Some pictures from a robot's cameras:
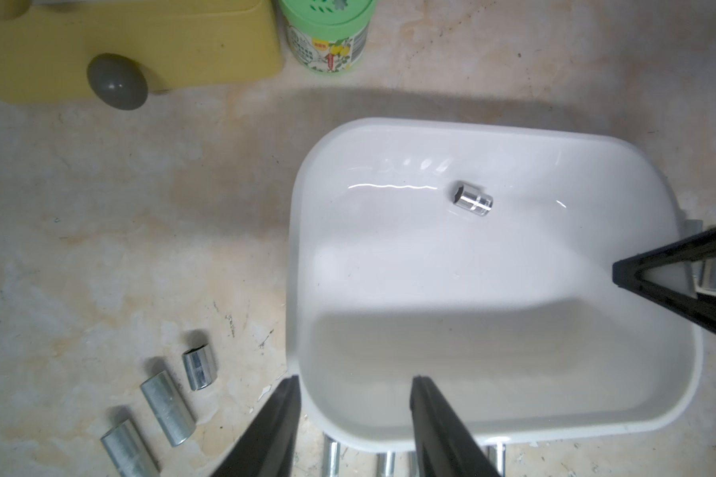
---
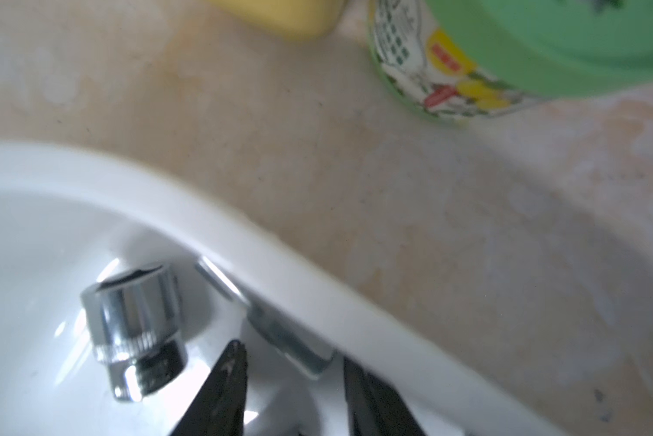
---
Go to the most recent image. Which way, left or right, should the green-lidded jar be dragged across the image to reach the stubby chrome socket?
left
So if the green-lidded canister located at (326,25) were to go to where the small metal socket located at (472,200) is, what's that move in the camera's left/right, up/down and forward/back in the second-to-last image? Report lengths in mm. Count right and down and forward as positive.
[110, 94, 49]
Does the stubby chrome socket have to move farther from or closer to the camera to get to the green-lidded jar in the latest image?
closer
